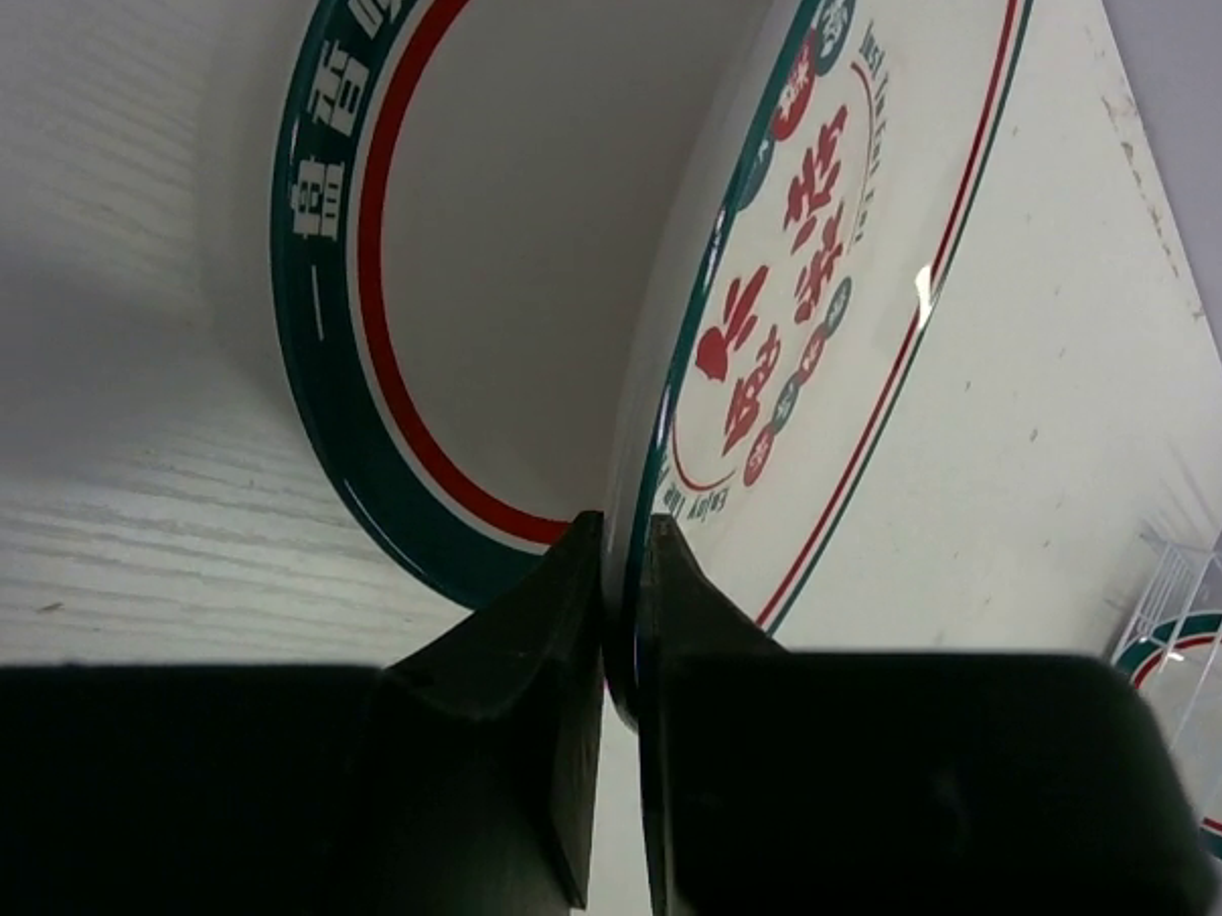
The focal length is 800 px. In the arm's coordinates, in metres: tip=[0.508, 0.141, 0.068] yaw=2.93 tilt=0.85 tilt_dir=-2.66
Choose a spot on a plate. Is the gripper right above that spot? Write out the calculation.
Plate: at (862, 116)
Where the gripper would land: (490, 452)
Gap right in the picture ≈ 0.127 m
Gap up in the picture ≈ 0.071 m
Picture right, in the arm's axes = (cos(yaw), sin(yaw)) = (cos(2.93), sin(2.93)) = (-0.978, 0.210)
Picture up, in the arm's axes = (-sin(yaw), cos(yaw)) = (-0.210, -0.978)
Move = gap right × picture right + gap up × picture up = 0.127 × (-0.978, 0.210) + 0.071 × (-0.210, -0.978) = (-0.139, -0.043) m
Target = tip + move = (0.508, 0.141) + (-0.139, -0.043) = (0.369, 0.098) m
Length of the move = √((-0.139)² + (-0.043)²) = 0.145 m
Lined up (within 0.02 m)? 0.145 ≥ 0.02, so no
